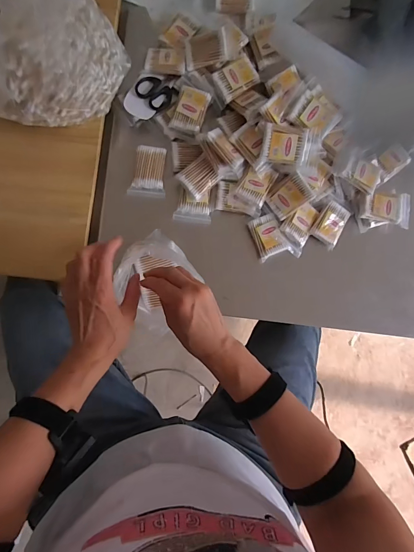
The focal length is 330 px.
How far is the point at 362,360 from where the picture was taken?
1.041 m

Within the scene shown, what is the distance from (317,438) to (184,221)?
0.395 m

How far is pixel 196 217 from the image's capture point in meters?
0.581

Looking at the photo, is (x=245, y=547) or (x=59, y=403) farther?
(x=59, y=403)

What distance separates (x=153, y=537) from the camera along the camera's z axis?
244 millimetres

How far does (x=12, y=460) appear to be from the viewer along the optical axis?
279mm

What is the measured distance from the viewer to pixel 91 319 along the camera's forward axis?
35.8cm

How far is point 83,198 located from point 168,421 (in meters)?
0.376

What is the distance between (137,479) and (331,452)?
19.5cm

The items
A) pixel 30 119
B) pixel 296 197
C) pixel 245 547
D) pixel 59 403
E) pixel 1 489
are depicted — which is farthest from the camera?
pixel 296 197

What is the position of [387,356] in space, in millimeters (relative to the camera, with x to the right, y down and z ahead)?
(574, 258, 1049)

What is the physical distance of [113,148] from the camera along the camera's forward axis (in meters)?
0.633

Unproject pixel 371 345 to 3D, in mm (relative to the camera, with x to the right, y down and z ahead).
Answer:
(523, 224, 1047)

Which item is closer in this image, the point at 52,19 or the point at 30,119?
the point at 52,19

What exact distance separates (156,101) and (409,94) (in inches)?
17.36

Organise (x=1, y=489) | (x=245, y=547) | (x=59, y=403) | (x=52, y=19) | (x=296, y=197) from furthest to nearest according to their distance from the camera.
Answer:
(x=296, y=197), (x=52, y=19), (x=59, y=403), (x=1, y=489), (x=245, y=547)

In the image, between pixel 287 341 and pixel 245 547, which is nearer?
pixel 245 547

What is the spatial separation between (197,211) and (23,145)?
0.294m

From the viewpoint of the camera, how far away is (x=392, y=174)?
0.628 meters

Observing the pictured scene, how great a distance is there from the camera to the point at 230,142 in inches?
22.03

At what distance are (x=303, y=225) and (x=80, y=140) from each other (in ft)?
1.317

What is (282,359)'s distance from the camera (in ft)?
1.849

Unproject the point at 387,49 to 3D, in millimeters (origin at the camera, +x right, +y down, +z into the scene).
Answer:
(308, -386, 581)
